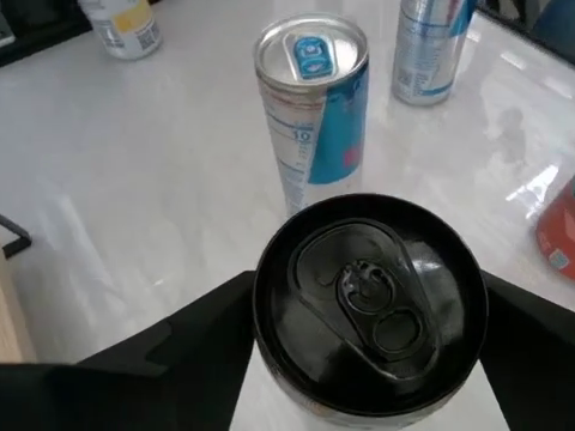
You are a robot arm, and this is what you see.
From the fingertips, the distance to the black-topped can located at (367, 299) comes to 18 millimeters.
